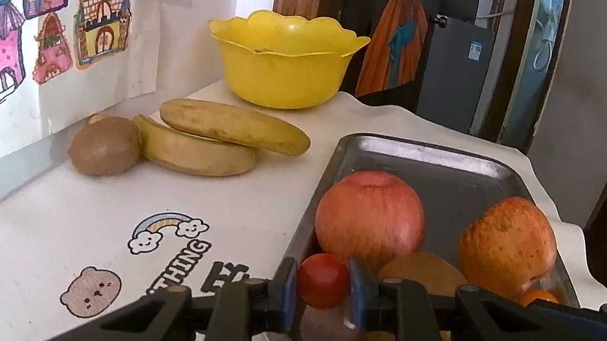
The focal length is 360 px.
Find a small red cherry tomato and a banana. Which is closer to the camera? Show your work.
Small red cherry tomato: at (321, 276), depth ≈ 14.2 cm
Banana: at (218, 121), depth ≈ 27.4 cm
Comparison: 14.2 < 27.4
Closer: small red cherry tomato
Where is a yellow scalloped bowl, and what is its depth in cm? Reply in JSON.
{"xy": [278, 61], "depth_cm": 38.7}
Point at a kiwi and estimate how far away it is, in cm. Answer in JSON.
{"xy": [106, 147], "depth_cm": 24.3}
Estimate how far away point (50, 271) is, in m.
0.16
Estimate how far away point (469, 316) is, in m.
0.08
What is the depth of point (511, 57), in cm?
202.8
